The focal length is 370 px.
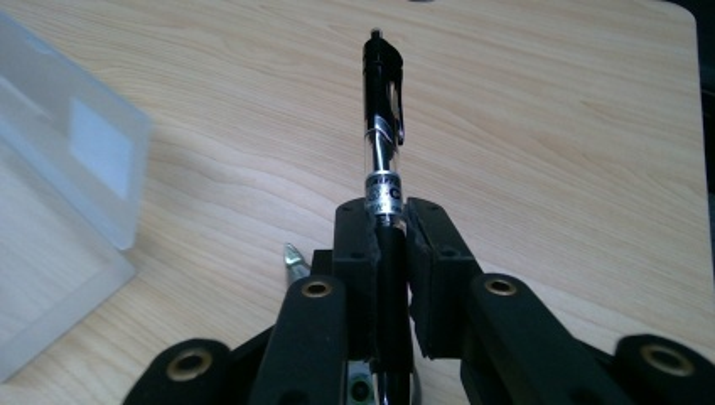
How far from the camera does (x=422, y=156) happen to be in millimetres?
241

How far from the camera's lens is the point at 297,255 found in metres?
0.20

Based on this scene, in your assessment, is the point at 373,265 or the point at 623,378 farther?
the point at 373,265

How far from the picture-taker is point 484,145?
0.25 meters

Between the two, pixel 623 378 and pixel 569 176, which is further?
pixel 569 176

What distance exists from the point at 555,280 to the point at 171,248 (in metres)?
0.21

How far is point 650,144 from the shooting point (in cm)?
25.0

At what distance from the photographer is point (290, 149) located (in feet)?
0.80

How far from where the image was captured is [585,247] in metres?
0.20

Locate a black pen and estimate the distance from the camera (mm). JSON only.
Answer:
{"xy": [383, 152], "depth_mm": 113}

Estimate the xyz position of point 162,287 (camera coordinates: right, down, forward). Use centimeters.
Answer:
(-10.0, 4.4, 18.9)

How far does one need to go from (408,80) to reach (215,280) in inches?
7.99

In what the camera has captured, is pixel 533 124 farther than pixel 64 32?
No

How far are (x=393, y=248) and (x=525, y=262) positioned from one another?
13.4 cm

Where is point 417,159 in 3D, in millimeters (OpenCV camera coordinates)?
(40, -29, 240)

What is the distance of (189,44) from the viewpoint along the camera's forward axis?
31.2 cm

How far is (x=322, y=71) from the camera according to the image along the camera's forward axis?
0.29 metres

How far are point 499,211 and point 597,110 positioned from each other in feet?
0.42
